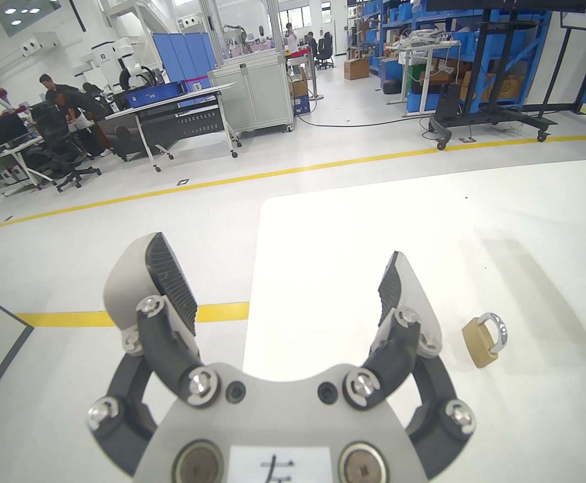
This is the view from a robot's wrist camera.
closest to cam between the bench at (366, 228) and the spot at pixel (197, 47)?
The bench at (366, 228) is in front.
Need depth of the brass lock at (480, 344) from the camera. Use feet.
Somewhere near 0.7 feet.
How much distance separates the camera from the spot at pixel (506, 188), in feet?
I'd say 1.4 feet.
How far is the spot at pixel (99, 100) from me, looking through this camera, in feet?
The depth is 10.1 feet.
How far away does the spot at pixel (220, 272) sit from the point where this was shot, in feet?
4.5 feet or so.
